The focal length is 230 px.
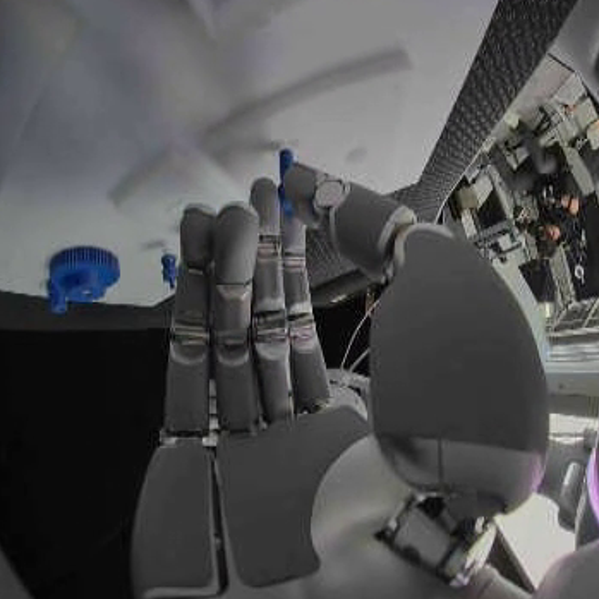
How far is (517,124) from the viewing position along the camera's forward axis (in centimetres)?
118.8

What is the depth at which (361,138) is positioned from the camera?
0.13 metres

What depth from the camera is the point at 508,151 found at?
1.51 meters

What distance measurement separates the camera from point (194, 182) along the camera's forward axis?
126 millimetres

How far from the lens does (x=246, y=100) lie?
8.9cm

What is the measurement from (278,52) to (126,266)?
7.87 inches

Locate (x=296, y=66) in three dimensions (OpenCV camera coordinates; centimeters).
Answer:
(-0.4, -7.9, 7.8)

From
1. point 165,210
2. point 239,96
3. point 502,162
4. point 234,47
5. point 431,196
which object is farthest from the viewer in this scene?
point 502,162

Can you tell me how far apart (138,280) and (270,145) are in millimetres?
199

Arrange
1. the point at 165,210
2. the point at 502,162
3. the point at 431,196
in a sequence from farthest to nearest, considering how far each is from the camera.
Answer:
the point at 502,162 → the point at 431,196 → the point at 165,210

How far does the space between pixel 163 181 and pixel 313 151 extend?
0.298 ft

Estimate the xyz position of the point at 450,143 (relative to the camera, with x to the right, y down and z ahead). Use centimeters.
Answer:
(14.3, -12.0, 16.9)

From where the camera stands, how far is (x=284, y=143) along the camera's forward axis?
0.12 meters

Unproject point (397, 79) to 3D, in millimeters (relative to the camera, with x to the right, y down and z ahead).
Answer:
(49, -92, 90)

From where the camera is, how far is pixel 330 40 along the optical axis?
0.226ft

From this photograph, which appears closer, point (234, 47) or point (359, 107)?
point (234, 47)

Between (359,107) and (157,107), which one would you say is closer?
(157,107)

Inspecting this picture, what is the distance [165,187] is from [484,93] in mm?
233

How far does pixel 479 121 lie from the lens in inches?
5.56

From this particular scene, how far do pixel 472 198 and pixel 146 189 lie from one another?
1.44 m

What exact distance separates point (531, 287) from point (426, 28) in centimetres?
322.5

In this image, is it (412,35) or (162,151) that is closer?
(412,35)

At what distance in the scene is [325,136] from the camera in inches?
4.73
